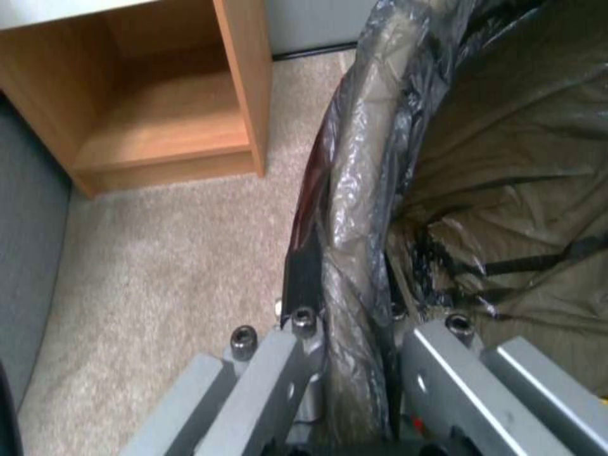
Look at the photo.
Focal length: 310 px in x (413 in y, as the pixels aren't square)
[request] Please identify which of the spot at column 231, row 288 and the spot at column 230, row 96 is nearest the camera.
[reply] the spot at column 231, row 288
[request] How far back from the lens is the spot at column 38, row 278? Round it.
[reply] ~0.54 meters
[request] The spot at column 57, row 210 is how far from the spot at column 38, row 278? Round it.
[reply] ~0.11 meters
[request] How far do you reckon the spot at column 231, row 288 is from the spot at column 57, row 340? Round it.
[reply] ~0.31 meters
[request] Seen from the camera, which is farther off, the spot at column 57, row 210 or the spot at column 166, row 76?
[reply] the spot at column 166, row 76
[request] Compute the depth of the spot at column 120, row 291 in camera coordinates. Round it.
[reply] ~0.57 meters
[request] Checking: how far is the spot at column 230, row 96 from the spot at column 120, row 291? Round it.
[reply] ~0.36 meters
